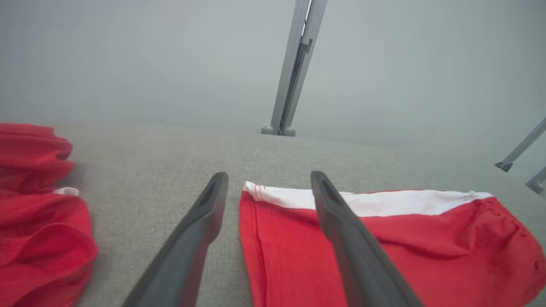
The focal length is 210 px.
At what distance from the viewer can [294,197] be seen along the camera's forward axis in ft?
0.73

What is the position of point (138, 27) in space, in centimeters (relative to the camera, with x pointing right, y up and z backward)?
(-31.5, 31.6, -46.4)

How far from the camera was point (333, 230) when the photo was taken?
79 mm

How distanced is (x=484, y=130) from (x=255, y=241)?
1.04 metres

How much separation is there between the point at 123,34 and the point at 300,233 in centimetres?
59.5

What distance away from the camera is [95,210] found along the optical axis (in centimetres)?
19.4

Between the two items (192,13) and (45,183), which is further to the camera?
(192,13)

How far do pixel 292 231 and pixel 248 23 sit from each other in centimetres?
50.3

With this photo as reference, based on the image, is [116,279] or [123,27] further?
[123,27]

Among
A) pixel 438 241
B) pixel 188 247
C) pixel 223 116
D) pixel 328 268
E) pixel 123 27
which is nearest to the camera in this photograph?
pixel 188 247

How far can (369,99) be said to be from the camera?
0.66 metres

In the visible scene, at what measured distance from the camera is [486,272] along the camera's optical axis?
18.1 cm

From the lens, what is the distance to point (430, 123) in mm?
736

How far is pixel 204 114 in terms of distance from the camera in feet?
2.04

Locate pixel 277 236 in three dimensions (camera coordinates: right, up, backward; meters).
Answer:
(0.003, -0.069, -0.195)

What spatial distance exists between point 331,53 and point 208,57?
328 millimetres

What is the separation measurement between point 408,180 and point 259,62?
449 millimetres

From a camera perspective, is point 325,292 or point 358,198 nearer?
point 325,292

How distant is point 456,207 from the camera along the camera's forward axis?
9.54 inches

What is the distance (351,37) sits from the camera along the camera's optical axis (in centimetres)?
54.4

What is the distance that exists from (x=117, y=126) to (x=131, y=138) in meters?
0.05

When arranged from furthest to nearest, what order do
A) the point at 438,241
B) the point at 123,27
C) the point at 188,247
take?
the point at 123,27
the point at 438,241
the point at 188,247

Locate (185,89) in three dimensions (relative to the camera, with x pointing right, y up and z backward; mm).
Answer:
(-243, 203, -568)
